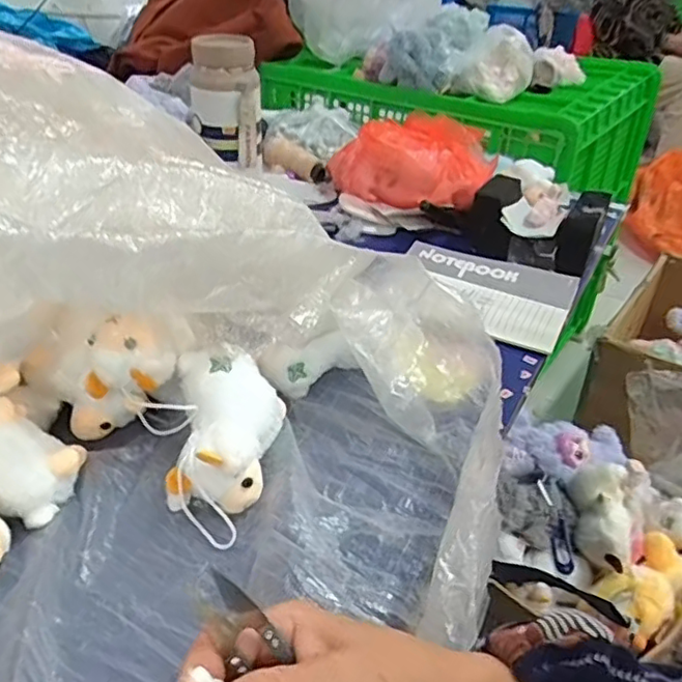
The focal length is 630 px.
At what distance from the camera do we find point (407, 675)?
0.852 ft

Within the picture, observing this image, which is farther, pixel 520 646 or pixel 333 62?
pixel 333 62

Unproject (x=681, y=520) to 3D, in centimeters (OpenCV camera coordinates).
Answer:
(43.4, 22.9, 80.3)

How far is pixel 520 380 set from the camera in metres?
0.587

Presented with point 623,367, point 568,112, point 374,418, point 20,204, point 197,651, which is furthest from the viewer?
point 623,367

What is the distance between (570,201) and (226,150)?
50.5 cm

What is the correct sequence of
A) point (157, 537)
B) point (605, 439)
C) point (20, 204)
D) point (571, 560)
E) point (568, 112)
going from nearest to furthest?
point (20, 204) < point (157, 537) < point (571, 560) < point (605, 439) < point (568, 112)

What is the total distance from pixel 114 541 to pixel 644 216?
2.123 metres

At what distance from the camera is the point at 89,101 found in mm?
517

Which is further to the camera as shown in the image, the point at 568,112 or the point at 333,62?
the point at 333,62

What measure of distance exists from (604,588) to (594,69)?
974 millimetres

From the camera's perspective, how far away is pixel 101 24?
2493 millimetres

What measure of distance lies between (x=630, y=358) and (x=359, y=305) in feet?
2.580

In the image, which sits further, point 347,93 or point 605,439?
point 347,93

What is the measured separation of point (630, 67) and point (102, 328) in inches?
48.91

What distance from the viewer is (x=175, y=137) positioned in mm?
539

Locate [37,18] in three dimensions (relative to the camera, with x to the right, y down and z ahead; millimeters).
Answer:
(-956, -1018, 1985)

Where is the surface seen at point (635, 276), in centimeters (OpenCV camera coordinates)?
(87.2, -19.2, 186.1)

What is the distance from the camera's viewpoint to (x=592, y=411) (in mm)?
1257

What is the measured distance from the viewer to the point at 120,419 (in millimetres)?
484

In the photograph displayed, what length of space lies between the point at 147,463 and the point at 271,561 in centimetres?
14.0

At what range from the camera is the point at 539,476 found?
849mm

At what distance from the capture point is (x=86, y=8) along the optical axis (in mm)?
2469
